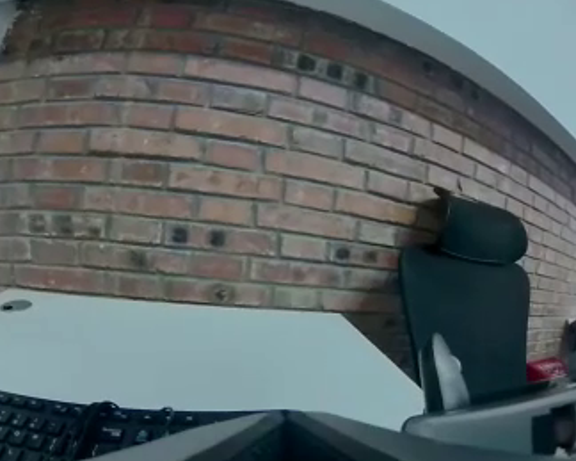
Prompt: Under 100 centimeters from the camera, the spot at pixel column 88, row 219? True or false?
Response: True.

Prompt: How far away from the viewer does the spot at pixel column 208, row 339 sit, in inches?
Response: Close to 16.0 inches.

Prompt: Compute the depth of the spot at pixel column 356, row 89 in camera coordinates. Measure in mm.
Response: Close to 611 millimeters.

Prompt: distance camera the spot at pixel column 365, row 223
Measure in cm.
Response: Somewhere near 63.6 centimeters.

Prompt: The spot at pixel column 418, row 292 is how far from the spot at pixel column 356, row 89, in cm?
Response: Roughly 47.5 centimeters.

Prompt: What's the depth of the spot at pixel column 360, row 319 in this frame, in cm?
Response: That's 65.2 centimeters.

